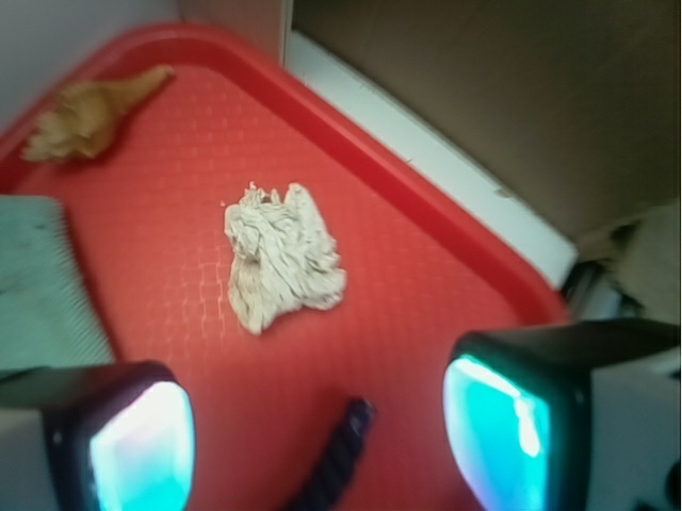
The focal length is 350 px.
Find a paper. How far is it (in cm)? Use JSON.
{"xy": [278, 258], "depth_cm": 13.9}
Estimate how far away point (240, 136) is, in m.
0.183
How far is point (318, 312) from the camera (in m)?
0.171
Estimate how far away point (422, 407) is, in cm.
17.0
